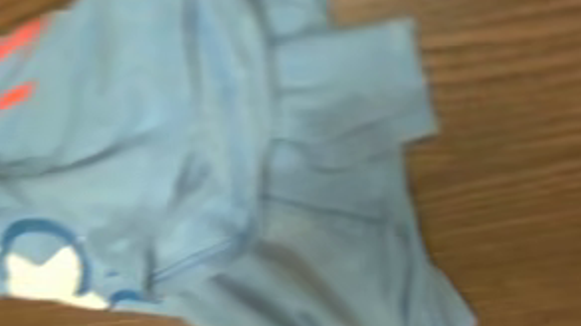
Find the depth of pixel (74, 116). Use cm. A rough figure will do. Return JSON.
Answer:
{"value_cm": 33}
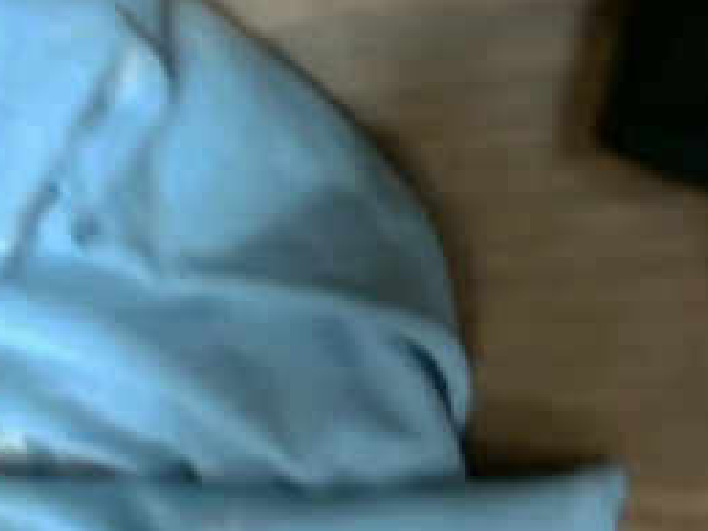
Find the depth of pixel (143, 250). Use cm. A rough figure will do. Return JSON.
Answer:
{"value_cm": 21}
